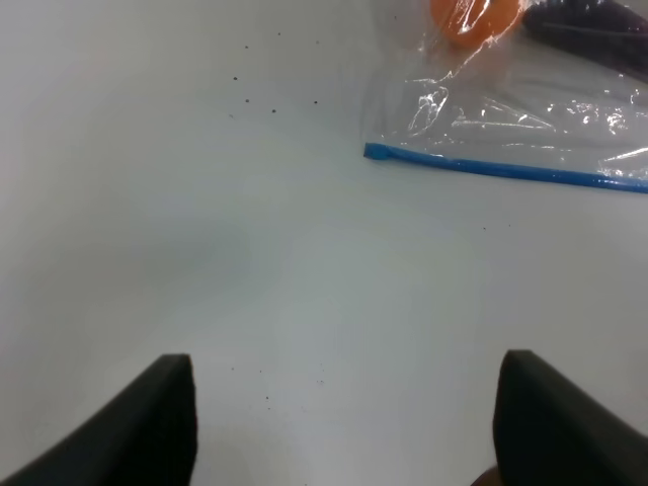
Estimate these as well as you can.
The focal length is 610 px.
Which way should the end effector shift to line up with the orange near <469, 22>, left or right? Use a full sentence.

Aligning the TCP with the orange near <469, 22> requires a shift to the right.

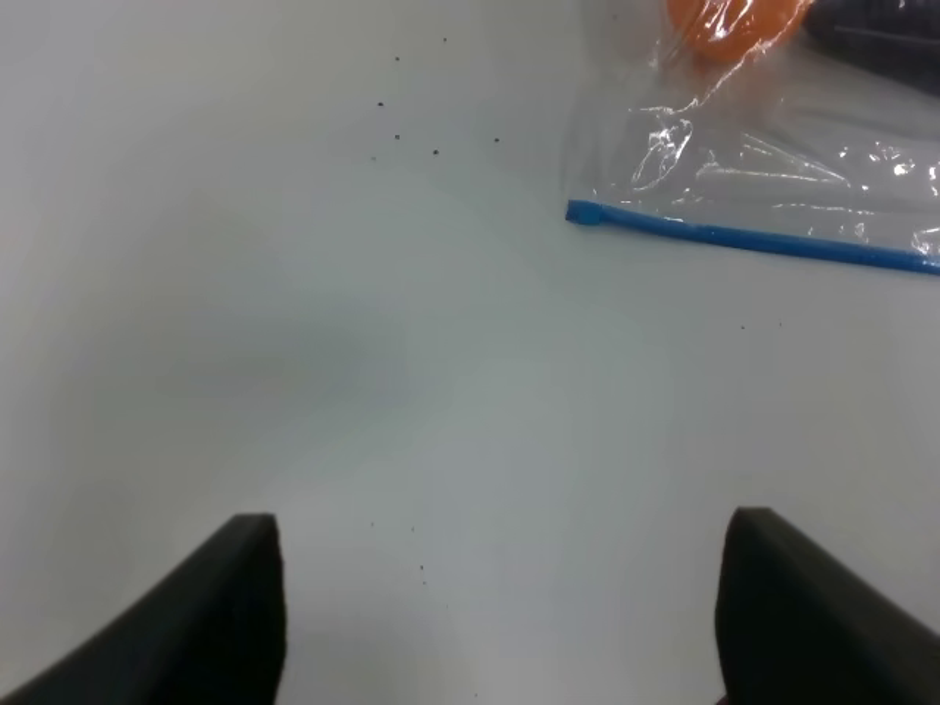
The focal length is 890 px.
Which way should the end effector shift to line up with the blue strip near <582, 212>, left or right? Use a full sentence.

Aligning the TCP with the blue strip near <582, 212> requires a shift to the right.

